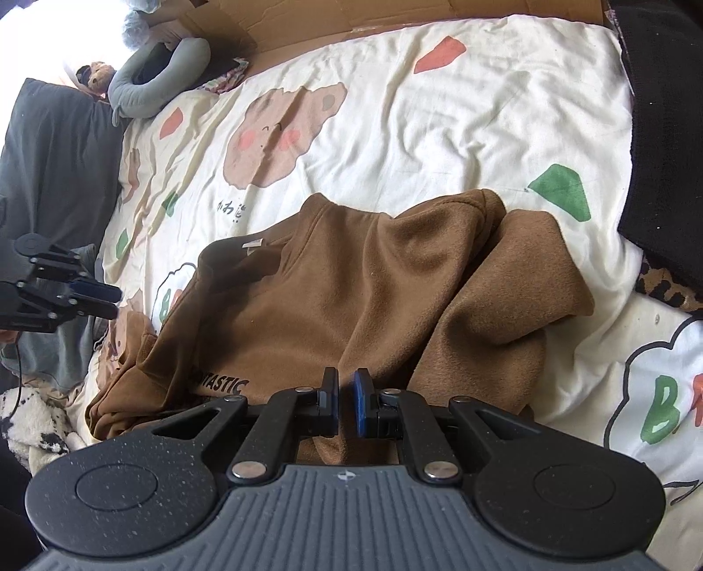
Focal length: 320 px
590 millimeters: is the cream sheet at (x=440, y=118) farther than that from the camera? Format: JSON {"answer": false}
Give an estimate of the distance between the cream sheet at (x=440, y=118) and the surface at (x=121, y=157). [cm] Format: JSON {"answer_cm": 79.9}
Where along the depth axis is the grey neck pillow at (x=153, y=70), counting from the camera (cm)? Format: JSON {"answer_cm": 56.8}
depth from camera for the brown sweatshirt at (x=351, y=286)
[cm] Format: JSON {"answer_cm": 23.8}
